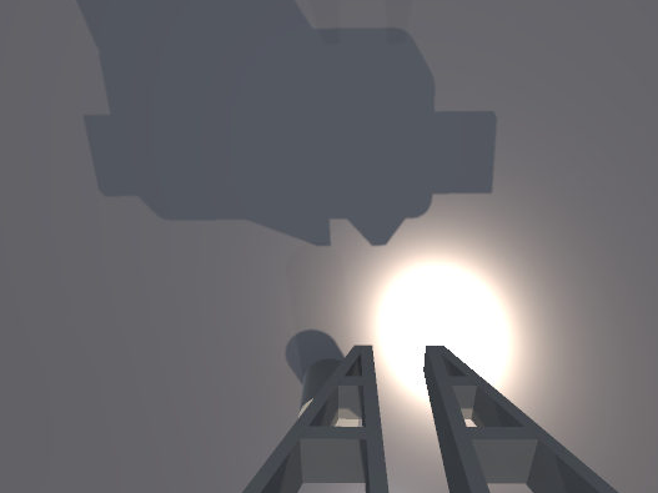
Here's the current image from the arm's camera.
What's the camera's distance to the spot at pixel (149, 398) in mm? Return JSON.
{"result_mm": 176}
Judging from the image, how far is the spot at pixel (149, 398) from the spot at pixel (533, 85) in mm? Return JSON.
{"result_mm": 176}
What's the depth to the spot at pixel (307, 19) in mm? Return JSON.
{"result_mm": 139}
camera to the spot at pixel (533, 85) longer than camera to the spot at pixel (627, 444)? Return JSON.
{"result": false}
Could you estimate how far the spot at pixel (457, 250) is from the camera in mm? Return JSON.
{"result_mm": 157}
Compare the depth of the spot at pixel (161, 365) and the spot at pixel (366, 20); which is closer to the camera? Return JSON.
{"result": "spot at pixel (366, 20)"}
Estimate the true distance between the spot at pixel (627, 444) and the spot at pixel (161, 365). Report lengths in mm. Return JSON.
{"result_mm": 186}
